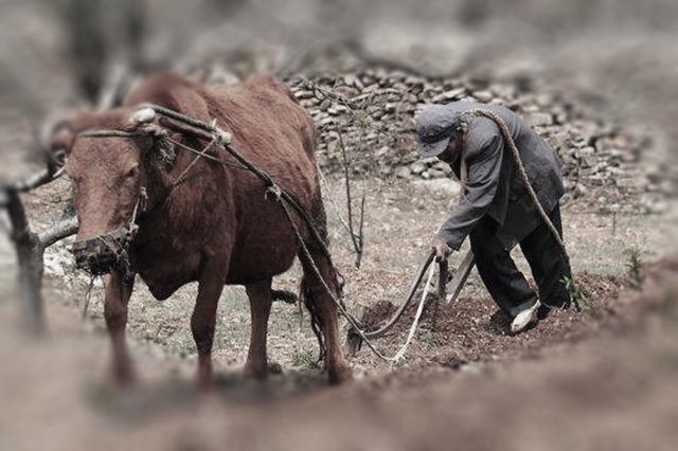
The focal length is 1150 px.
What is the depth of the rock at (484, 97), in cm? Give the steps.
Opposite edges: (472, 96), (493, 97)
Actual size: about 38.5 cm
Size in pixels = sqrt((493 - 472)^2 + (97 - 96)^2) = 21 px
Depth = focal length * actual size / size in pixels = 1150 * 38.5 / 21 = 2108.3 cm
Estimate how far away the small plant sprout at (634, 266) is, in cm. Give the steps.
Opposite edges: (633, 248), (637, 288)
Actual size: about 21.0 cm
Size in pixels = sqrt((637 - 633)^2 + (288 - 248)^2) = 40 px
Depth = focal length * actual size / size in pixels = 1150 * 21.0 / 40 = 603.8 cm
